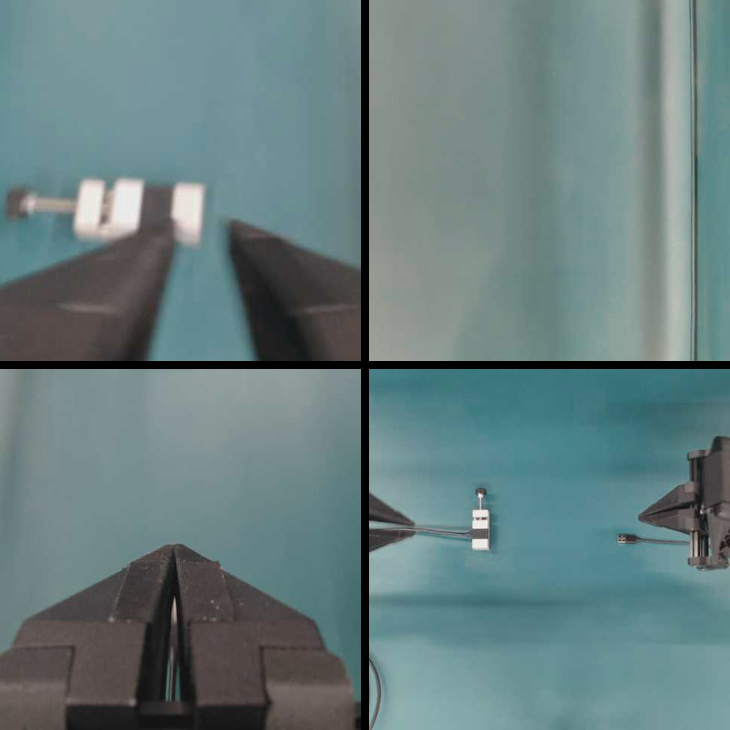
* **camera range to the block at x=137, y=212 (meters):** 0.311
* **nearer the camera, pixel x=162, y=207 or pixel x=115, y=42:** pixel x=162, y=207
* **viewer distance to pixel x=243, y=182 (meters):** 0.344
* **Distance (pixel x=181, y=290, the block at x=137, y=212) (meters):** 0.048
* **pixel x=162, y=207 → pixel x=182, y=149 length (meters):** 0.053
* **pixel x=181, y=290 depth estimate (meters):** 0.317
